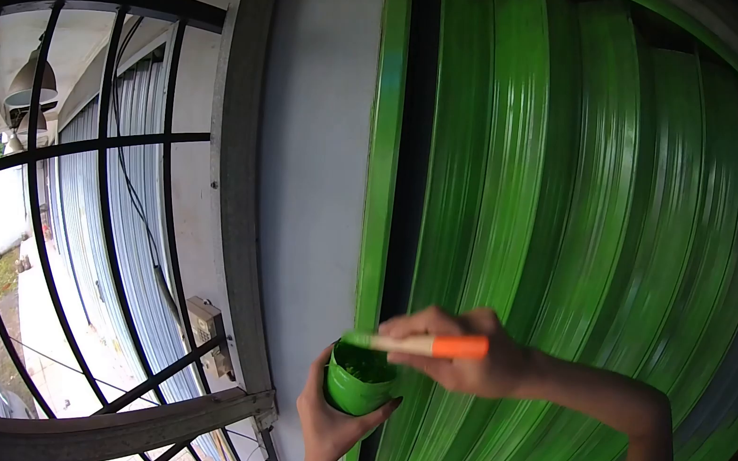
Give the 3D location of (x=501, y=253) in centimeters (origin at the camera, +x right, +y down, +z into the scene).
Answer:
(20.9, 3.6, 42.3)

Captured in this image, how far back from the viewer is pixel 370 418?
258 millimetres

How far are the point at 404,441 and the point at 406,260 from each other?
53.9cm

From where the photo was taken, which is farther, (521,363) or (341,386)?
(341,386)

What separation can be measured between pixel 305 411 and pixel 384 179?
1.012 ft

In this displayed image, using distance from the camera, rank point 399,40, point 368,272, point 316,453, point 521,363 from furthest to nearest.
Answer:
point 368,272, point 399,40, point 316,453, point 521,363

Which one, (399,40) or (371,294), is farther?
(371,294)

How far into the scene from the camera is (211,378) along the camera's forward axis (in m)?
0.644

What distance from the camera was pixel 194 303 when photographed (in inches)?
25.27

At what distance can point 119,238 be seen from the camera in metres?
0.994

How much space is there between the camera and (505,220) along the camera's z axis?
41.3 cm

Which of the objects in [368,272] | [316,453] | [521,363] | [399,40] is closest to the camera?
[521,363]

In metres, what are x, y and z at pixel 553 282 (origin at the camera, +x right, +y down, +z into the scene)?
(0.324, 0.090, 0.430)

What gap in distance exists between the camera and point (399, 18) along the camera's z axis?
1.075 ft

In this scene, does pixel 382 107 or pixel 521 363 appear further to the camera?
pixel 382 107

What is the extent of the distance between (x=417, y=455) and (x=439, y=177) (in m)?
0.739

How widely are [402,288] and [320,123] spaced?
0.970 feet

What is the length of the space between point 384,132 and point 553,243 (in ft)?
1.059

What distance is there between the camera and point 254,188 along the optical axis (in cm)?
47.2

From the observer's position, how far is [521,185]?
0.381 metres

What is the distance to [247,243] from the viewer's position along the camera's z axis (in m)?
0.482

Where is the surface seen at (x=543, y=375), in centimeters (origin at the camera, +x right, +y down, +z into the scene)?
(14.6, 12.0, 18.6)

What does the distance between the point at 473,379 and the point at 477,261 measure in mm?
313
